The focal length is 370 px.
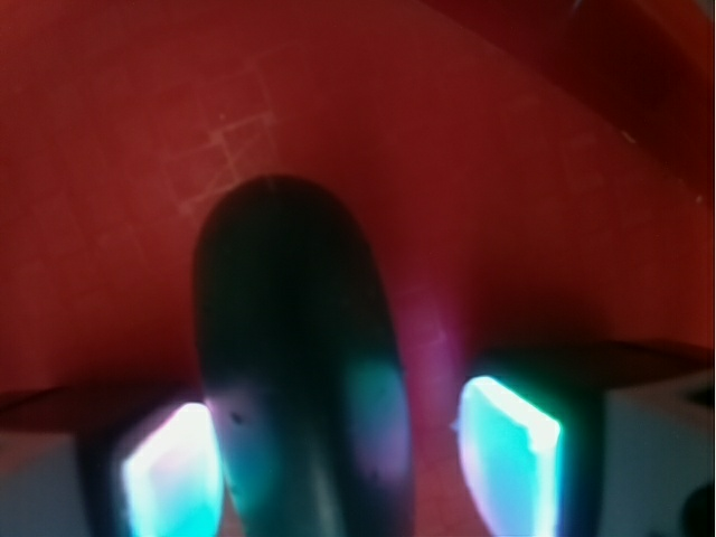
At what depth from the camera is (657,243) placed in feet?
0.241

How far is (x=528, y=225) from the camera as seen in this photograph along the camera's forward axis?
73 millimetres

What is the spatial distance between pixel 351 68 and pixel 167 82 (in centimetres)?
3.4

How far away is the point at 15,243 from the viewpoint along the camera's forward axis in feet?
0.231

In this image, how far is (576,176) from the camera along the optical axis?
0.071 m

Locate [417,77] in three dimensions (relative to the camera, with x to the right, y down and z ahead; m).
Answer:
(0.014, -0.036, 0.067)

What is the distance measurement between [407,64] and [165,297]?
65mm

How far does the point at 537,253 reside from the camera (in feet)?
0.241

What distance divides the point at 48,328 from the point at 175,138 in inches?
1.92

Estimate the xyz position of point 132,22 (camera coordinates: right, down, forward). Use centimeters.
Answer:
(-3.8, -4.6, 6.3)

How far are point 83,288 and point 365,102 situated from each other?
67 mm

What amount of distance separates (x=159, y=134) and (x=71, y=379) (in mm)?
55

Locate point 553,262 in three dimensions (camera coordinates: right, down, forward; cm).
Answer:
(4.4, -0.2, 7.4)

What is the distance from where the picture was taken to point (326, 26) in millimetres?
65

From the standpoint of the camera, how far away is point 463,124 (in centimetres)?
6.9

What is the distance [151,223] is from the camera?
0.232 feet

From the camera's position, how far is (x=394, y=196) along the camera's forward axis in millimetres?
71
